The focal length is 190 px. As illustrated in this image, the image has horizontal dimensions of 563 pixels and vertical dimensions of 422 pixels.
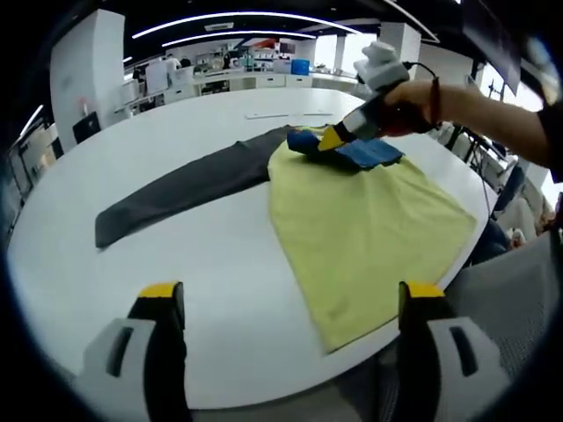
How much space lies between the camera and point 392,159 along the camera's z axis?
0.356 meters

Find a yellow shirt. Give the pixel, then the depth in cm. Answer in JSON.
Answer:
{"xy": [369, 220], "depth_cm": 23.3}

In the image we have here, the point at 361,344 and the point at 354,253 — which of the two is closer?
the point at 361,344

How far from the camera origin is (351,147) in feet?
1.237

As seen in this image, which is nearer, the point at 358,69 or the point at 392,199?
the point at 358,69

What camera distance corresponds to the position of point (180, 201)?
0.234m

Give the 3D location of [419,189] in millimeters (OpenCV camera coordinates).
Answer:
(251, -33, 297)

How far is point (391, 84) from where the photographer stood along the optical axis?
176 mm

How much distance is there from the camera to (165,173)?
0.937 feet

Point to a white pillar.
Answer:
(84, 61)

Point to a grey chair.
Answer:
[518,281]

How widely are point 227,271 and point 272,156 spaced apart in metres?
0.220

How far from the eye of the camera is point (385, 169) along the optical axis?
0.332 m

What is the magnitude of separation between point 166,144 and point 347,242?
0.461 metres

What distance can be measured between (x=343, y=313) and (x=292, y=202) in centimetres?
15.1

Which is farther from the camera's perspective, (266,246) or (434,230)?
(434,230)

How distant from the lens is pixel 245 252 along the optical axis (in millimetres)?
190

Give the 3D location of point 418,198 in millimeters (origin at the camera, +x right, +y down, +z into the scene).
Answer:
(231, -15, 276)

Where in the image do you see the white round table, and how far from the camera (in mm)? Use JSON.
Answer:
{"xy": [220, 264], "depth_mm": 177}

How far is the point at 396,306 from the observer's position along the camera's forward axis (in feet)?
0.486

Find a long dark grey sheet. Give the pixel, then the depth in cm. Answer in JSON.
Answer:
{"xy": [185, 189], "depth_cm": 25.4}

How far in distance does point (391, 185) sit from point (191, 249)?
1.055ft
